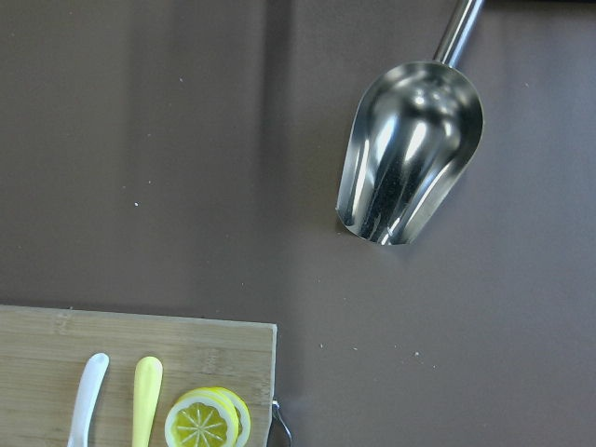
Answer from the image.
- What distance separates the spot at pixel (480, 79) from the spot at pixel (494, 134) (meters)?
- 0.049m.
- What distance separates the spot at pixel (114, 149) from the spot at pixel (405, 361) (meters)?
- 0.318m.
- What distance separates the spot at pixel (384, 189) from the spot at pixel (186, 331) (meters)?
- 0.203m.
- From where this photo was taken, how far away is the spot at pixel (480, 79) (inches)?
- 14.5in.
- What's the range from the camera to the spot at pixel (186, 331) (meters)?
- 0.363m.
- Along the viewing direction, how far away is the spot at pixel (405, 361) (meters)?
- 0.366m.
